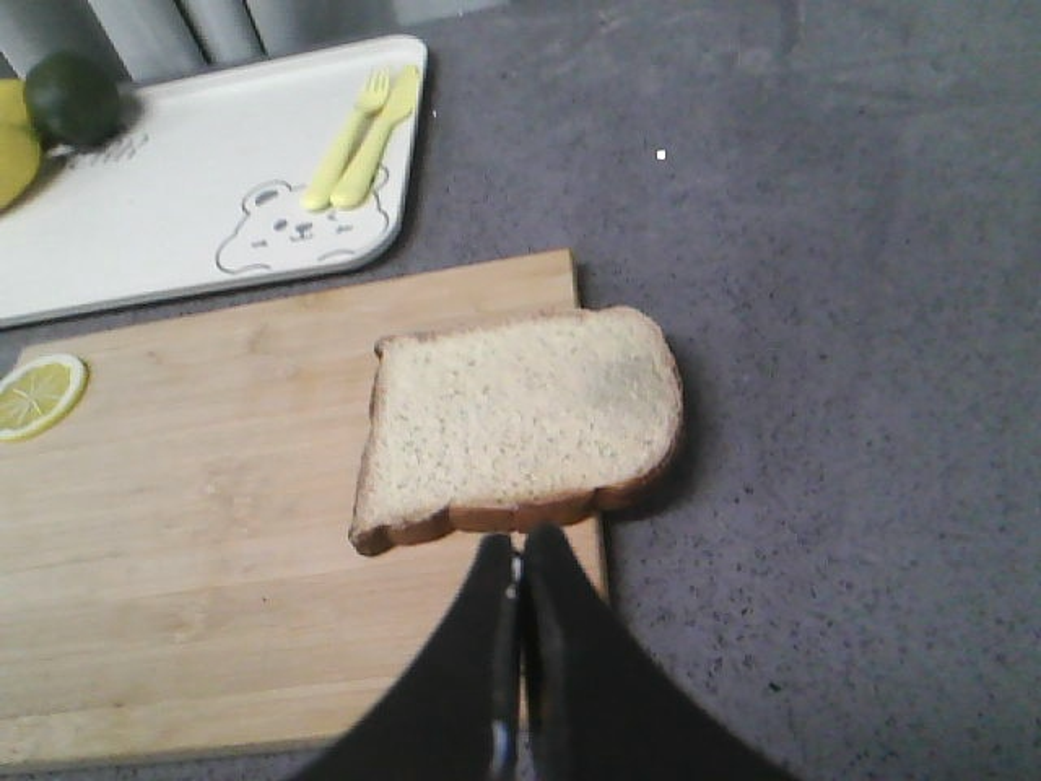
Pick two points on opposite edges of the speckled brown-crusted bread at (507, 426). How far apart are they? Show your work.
Physical size ≈ 13.6 cm
Edges: (366, 448), (680, 401)
Size in the image = √((680 − 366)² + (448 − 401)²) = 317 px
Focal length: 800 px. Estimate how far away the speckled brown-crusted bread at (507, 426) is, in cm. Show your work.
Distance from the camera = focal length × physical size / size in the image = 800 × 13.6 / 317 = 34.3 cm
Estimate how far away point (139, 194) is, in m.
0.578
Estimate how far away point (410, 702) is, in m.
0.073
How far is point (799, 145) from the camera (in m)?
0.462
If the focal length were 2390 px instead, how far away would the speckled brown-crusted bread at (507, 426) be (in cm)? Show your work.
Distance from the camera = focal length × physical size / size in the image = 2390 × 13.6 / 317 = 102.5 cm
